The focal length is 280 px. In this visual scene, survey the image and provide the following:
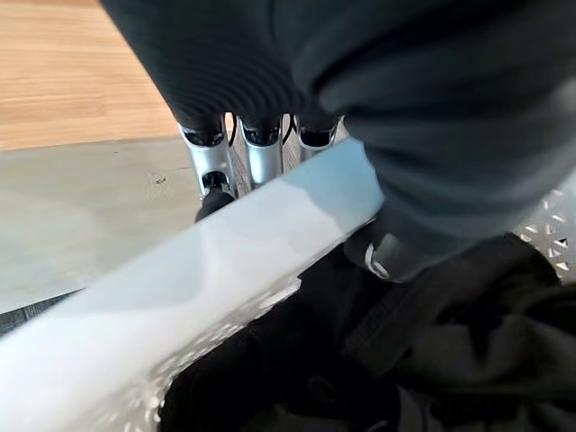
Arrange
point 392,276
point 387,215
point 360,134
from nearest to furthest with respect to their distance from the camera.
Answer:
1. point 360,134
2. point 387,215
3. point 392,276

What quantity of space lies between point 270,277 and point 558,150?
0.07 metres

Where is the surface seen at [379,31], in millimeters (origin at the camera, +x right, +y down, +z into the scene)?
(12, -29, 40)

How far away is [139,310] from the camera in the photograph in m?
0.07

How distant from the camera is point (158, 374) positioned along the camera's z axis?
81 mm

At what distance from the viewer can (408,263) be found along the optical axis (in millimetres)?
100

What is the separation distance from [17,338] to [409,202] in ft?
0.32

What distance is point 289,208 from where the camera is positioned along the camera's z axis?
0.08 m

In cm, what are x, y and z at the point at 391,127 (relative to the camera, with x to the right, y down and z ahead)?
(1.9, -2.0, 5.3)

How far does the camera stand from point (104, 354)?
0.230 feet

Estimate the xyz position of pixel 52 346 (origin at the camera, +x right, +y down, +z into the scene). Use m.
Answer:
(-0.056, 0.027, 0.065)

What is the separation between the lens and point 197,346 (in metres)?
0.09

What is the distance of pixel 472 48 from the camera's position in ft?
0.12

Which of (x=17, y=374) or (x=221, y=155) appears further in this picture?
(x=221, y=155)

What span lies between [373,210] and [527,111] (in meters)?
0.05

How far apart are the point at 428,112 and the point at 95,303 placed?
8.3cm

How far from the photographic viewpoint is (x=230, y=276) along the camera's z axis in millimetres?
79

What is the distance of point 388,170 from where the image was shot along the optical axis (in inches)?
2.55

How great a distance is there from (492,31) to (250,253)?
0.219 feet

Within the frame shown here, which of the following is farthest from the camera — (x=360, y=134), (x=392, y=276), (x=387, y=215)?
(x=392, y=276)

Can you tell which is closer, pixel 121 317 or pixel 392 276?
pixel 121 317

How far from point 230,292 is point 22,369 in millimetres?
49
